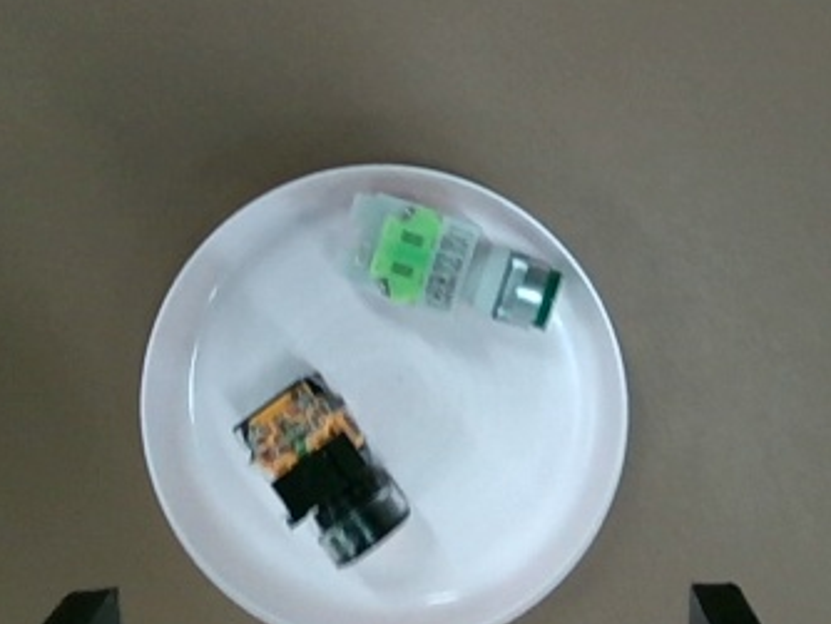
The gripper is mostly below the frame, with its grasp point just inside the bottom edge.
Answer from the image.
What's the vertical misalignment between the gripper heading and the pink plate located at [227, 324], seen in the wrist cam in mm? Positive means up.
6
The pink plate located at [227, 324] on the left side of the tool? Reply YES or NO.
YES
What's the straight-line gap from fingertip to the orange switch located at [322, 471] in mm?
194
Distance from the jaw tips to the pink plate located at [227, 324] along the approach axis in mm?
218
